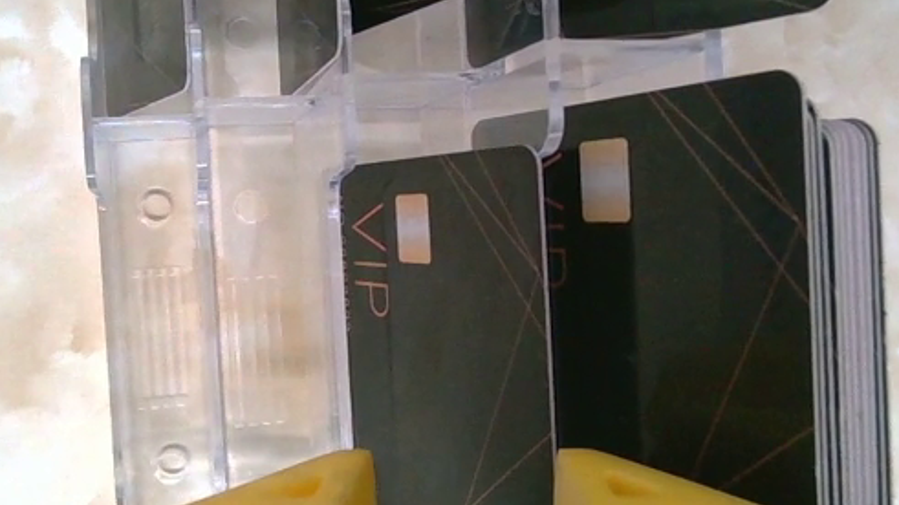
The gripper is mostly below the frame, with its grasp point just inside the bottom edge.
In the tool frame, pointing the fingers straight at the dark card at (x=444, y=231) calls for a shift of 0.3 cm left and 2.2 cm up.
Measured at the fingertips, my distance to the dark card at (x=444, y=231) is 3.6 cm.
